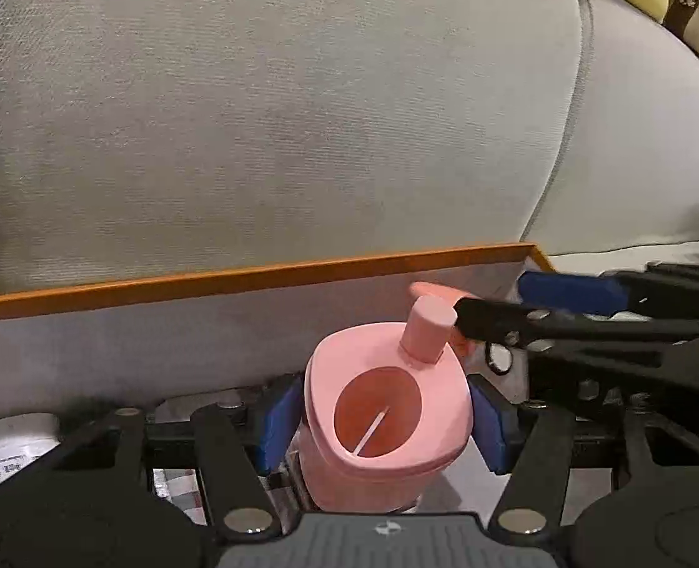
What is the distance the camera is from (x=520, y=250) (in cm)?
23.1

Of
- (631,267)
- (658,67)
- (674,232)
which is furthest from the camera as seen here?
(674,232)

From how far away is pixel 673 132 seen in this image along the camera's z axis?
18.61 inches

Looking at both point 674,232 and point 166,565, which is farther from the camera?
point 674,232

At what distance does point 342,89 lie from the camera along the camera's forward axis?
0.948 ft

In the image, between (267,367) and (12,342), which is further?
(267,367)

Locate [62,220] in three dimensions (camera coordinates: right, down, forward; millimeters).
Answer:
(-183, -39, 254)

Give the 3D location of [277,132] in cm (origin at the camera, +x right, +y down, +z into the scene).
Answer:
(-4.8, -9.7, 28.7)

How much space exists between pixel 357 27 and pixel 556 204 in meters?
0.293

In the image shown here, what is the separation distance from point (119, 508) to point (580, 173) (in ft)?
1.619

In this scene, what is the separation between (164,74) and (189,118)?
32 millimetres

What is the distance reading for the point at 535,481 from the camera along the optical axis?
6.9 cm

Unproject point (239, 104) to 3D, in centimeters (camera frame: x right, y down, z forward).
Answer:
(-6.9, -10.9, 26.6)

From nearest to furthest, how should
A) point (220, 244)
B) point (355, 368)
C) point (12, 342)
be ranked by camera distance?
1. point (355, 368)
2. point (12, 342)
3. point (220, 244)

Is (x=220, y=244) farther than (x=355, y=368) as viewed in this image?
Yes

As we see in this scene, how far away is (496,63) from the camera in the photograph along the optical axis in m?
0.328

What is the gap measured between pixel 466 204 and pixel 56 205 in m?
0.322

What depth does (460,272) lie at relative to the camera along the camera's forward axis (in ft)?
0.729

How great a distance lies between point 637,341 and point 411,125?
25.3cm

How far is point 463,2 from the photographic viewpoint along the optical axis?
0.958 feet

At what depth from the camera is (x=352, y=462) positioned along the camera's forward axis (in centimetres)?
11.7

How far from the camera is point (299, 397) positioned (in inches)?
5.18

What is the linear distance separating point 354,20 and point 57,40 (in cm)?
18.5
